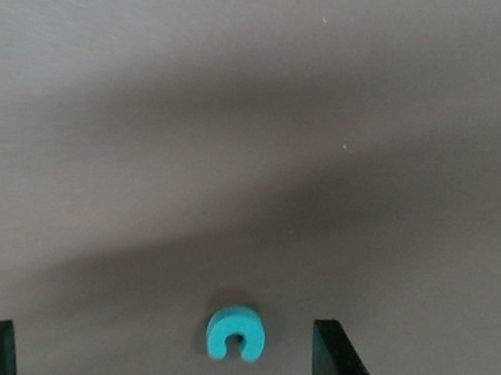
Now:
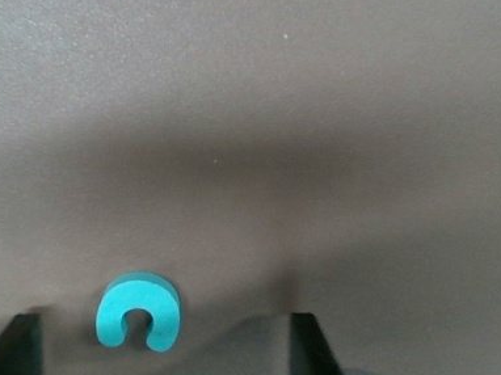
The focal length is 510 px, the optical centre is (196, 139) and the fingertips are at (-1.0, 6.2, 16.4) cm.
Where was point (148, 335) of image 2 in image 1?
[243, 350]
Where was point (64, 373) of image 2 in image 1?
[183, 370]
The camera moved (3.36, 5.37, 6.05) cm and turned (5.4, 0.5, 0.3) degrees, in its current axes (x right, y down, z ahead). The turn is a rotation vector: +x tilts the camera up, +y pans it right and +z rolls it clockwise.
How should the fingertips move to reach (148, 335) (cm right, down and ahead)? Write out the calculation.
Same point in image 1: (243, 350)
Lens distortion: small
Without the rotation = (243, 350) rotated by (-5.4, -0.5, -0.3) degrees = (242, 408)
Parallax in x = 242 - 148 = 94 px
Pixels from centre = 242 - 196 = 46 px
Depth = (focal length × move right - pixels from centre × move ahead) / parallax = (510 × 3.36 - 46 × 6.05) / 94 = (1713.6 - 278.3) / 94 = 1435.3 / 94 = 15.3 cm
Right of the camera = (x - centre x) × depth / focal length = (148 - 196) × 15.3 / 510 = -1.4 cm
Down from the camera = (y - centre y) × depth / focal length = (335 - 139) × 15.3 / 510 = 5.9 cm
Offset = (right, down, depth) - fingertips = (-1.4, 5.9, 15.3) - (-1.0, 6.2, 16.4) = (-0.4, -0.3, -1.1) cm
Is that point where the fingertips would close? yes
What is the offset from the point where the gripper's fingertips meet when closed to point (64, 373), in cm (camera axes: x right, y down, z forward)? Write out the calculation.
Same point in image 1: (183, 370)
Lens distortion: small
Without the rotation = (183, 370) rotated by (-5.4, -0.5, -0.3) degrees = (179, 431)
Parallax in x = 179 - 64 = 115 px
Pixels from centre = 179 - 196 = -17 px
Depth = (focal length × move right - pixels from centre × move ahead) / parallax = (510 × 3.36 - (-17) × 6.05) / 115 = (1713.6 - (-102.85)) / 115 = 1816.45 / 115 = 15.8 cm
Right of the camera = (x - centre x) × depth / focal length = (64 - 196) × 15.8 / 510 = -4.1 cm
Down from the camera = (y - centre y) × depth / focal length = (373 - 139) × 15.8 / 510 = 7.2 cm
Offset = (right, down, depth) - fingertips = (-4.1, 7.2, 15.8) - (-1.0, 6.2, 16.4) = (-3.1, 1.0, -0.6) cm
Is that point where the fingertips would close? maybe
